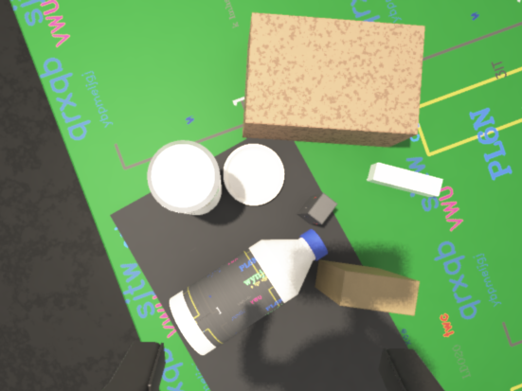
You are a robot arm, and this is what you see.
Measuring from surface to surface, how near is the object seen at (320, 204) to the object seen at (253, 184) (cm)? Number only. 3.1
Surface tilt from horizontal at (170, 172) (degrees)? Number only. 0
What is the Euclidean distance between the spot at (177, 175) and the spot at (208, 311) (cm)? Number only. 13.7
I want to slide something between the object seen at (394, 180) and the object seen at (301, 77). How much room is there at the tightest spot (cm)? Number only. 2.1
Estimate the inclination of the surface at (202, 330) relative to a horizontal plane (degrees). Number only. 9
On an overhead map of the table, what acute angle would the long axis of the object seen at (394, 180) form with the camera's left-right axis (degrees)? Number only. 14
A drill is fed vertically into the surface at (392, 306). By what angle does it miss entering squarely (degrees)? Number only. 0
